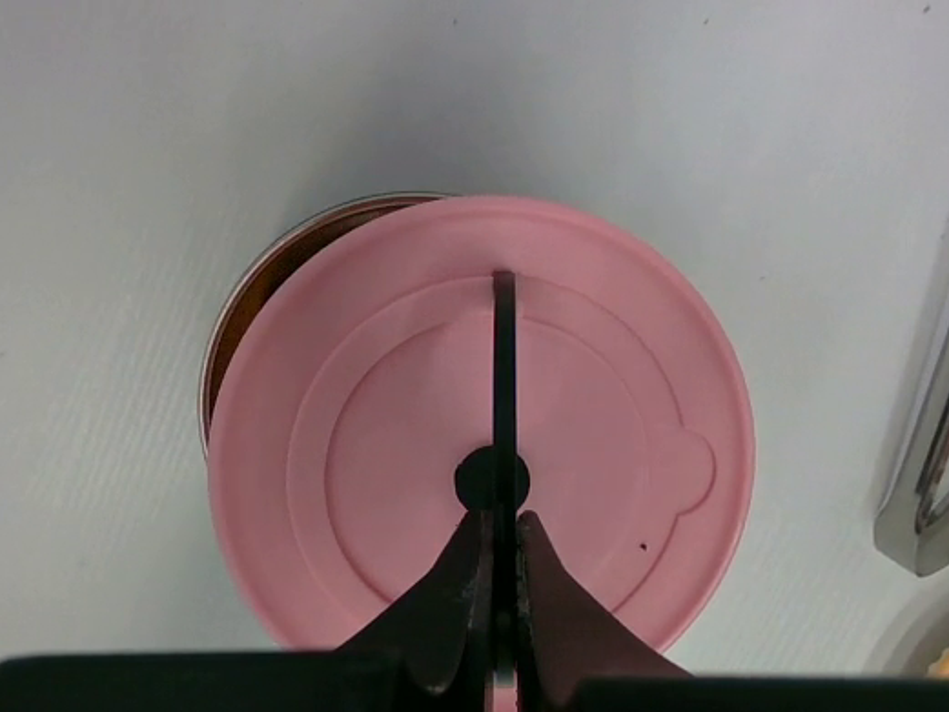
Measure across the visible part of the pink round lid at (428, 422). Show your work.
Real span ≈ 12.3 cm
Edges: (214, 421), (751, 424)
Span in the image = √((751 − 214)² + (424 − 421)²) = 537 px
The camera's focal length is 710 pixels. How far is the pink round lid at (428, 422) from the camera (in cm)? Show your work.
Depth = focal length × real span / span in the image = 710 × 12.3 / 537 = 16.3 cm
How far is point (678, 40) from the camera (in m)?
0.239
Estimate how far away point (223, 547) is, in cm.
16.0
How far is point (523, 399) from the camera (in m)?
0.171
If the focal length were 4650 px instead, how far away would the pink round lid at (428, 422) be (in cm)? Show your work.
Depth = focal length × real span / span in the image = 4650 × 12.3 / 537 = 106.5 cm
